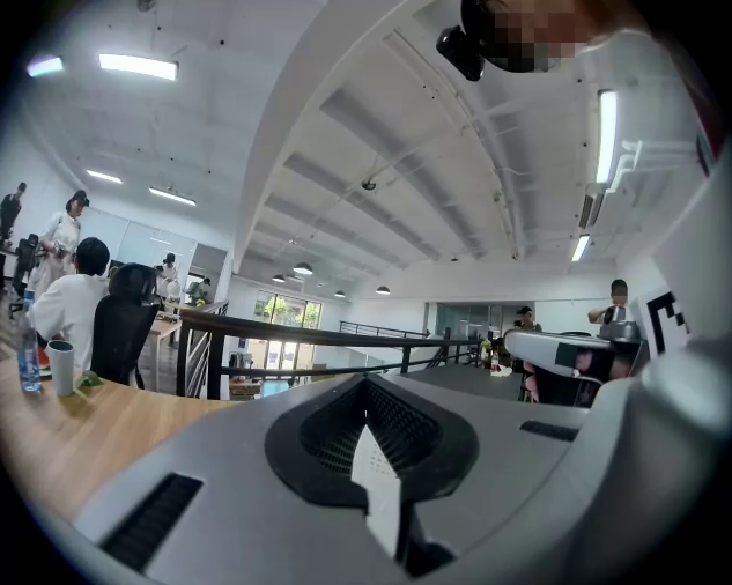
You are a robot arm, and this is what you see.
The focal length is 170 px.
Between point column 390, row 284 and point column 482, row 197, the one that comes first in depth is point column 482, row 197.
Relative to the camera, point column 312, row 355 sits at a depth of 7.7 m.
The distance from the camera to point column 400, row 252 comes out to 6.2 m.
Point column 346, row 287 appears at a camera distance of 7.6 m.
distance from point column 482, row 197 to point column 400, row 252 is roughly 3.6 m
From where the picture was taken, point column 258, row 382 is about 6.4 m away.
